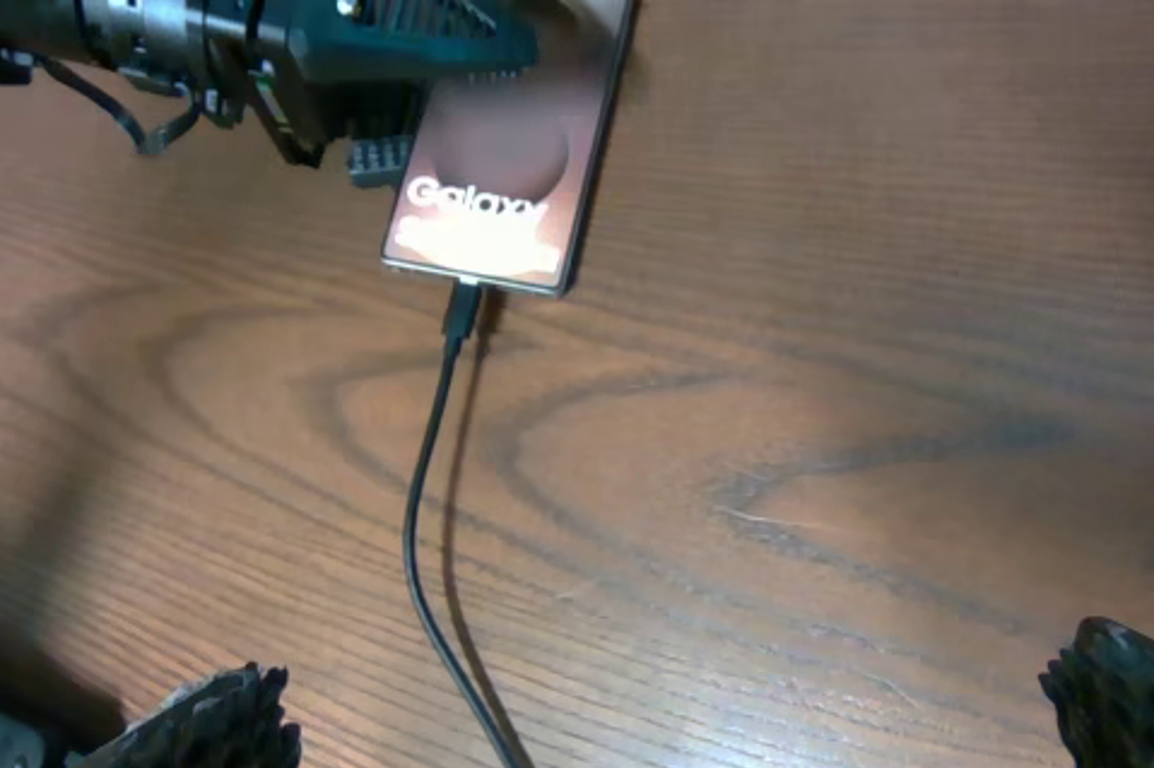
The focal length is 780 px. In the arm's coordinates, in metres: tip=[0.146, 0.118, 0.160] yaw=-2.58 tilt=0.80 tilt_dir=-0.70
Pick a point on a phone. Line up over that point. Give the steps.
Phone: at (487, 225)
Spot straight below the gripper: (807, 702)
Offset right in the image ≈ -0.119 m
Offset up in the image ≈ 0.190 m
Image right, in the arm's axes = (cos(yaw), sin(yaw)) = (cos(-2.58), sin(-2.58)) = (-0.846, -0.533)
Image up, in the arm's axes = (-sin(yaw), cos(yaw)) = (0.533, -0.846)
Move = offset right × image right + offset up × image up = -0.119 × (-0.846, -0.533) + 0.190 × (0.533, -0.846) = (0.202, -0.097) m
Goal = tip + move = (0.146, 0.118) + (0.202, -0.097) = (0.348, 0.021) m
Distance to move = √(0.202² + (-0.097)²) = 0.224 m
Already lined up (within 0.02 m)? 0.224 ≥ 0.02, so no
